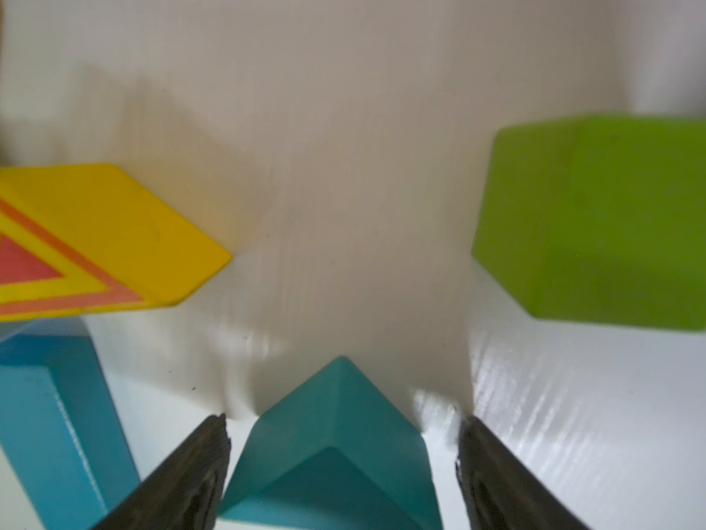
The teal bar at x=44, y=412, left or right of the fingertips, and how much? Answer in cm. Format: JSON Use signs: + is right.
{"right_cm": -8.9}
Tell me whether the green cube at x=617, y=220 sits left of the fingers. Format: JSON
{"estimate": false}
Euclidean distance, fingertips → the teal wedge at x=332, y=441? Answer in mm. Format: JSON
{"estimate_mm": 32}
